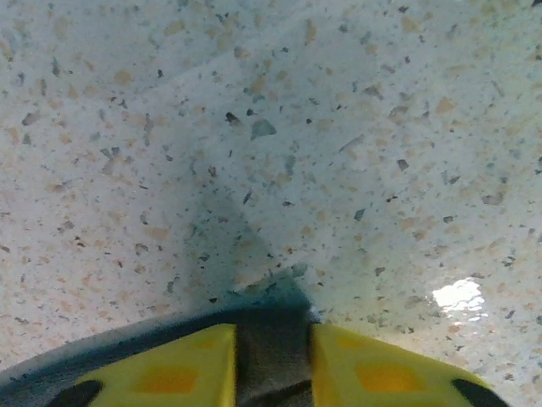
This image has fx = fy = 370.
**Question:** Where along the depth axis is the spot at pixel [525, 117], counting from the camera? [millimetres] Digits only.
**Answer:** 75

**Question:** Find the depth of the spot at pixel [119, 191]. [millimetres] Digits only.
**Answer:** 87

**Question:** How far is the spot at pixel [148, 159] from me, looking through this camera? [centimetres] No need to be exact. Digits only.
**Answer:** 8

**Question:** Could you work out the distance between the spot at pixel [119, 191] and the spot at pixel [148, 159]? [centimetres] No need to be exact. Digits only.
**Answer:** 1

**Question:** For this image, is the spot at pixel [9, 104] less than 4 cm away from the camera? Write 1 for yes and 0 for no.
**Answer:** 0

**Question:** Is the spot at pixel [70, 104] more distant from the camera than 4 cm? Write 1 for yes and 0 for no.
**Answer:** 1

